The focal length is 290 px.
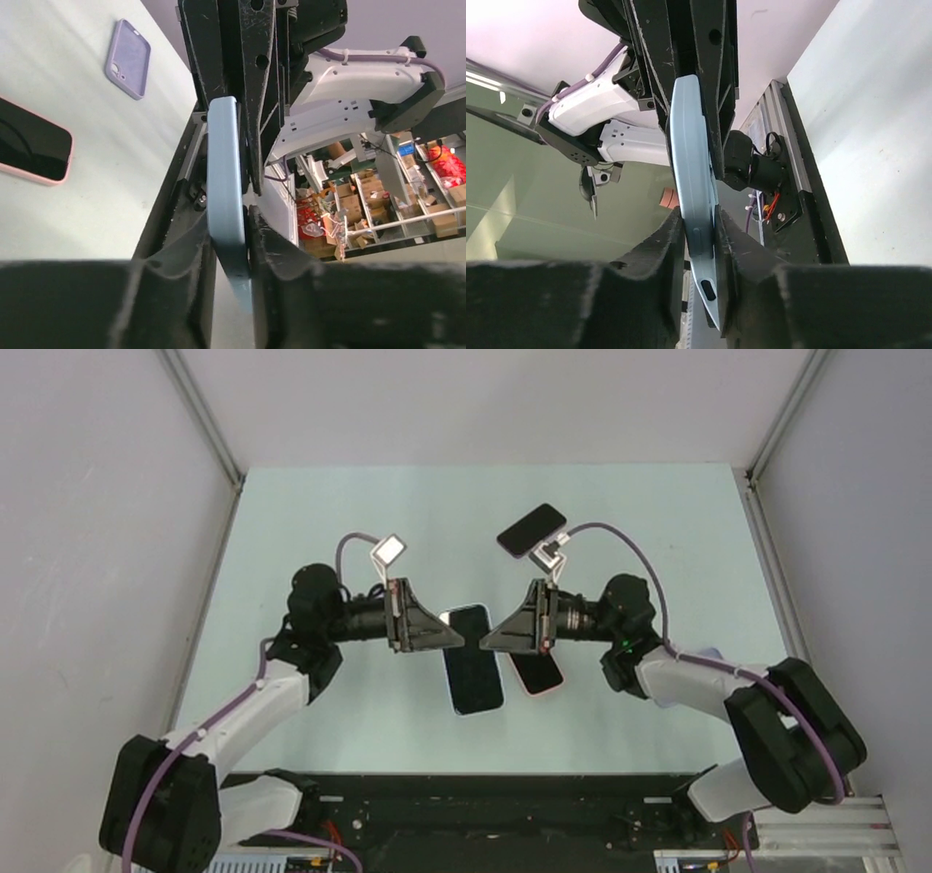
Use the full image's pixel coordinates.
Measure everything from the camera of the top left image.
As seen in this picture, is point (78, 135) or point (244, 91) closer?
point (244, 91)

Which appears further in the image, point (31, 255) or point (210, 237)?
point (31, 255)

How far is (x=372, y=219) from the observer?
166.62 inches

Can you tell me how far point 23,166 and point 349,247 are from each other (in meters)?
4.60

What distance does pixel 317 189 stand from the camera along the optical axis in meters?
1.61

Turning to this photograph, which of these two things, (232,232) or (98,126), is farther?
(98,126)

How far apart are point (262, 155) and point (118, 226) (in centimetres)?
26.0

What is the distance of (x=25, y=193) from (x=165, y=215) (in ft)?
0.70

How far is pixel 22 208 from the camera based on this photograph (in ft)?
0.92

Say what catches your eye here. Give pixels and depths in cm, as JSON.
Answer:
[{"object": "lilac case", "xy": [129, 48], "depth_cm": 51.0}, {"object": "pink phone", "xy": [33, 149], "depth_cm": 29.8}]

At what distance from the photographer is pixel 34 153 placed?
0.977ft

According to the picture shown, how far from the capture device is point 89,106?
1.300ft

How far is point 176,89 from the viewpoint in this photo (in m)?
0.62

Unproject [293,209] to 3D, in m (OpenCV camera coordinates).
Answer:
(0.228, 0.127, 1.117)

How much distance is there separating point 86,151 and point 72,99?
0.246 ft

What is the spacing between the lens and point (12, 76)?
31.5 cm

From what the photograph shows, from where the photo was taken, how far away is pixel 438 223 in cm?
396.9

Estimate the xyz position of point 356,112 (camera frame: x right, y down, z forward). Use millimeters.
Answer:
(198, -105, 461)
